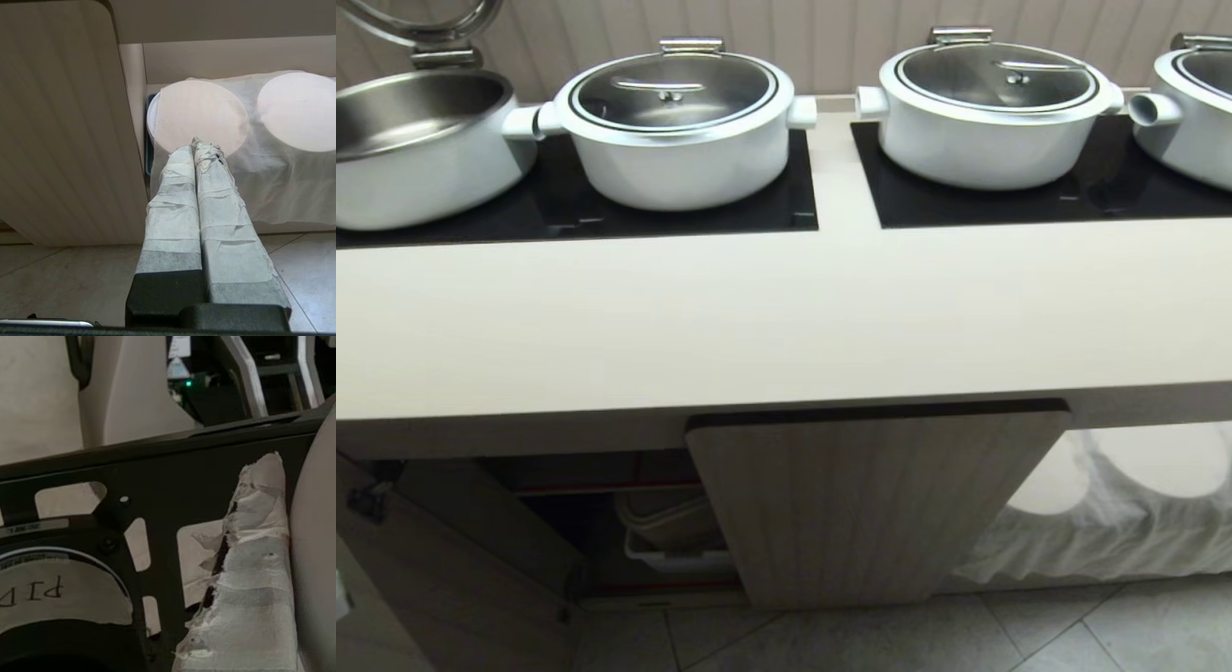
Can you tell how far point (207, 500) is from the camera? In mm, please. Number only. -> 300
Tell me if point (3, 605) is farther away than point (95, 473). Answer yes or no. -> No
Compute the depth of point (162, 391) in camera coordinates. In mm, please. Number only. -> 840
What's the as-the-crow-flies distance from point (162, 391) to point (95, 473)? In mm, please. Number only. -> 574
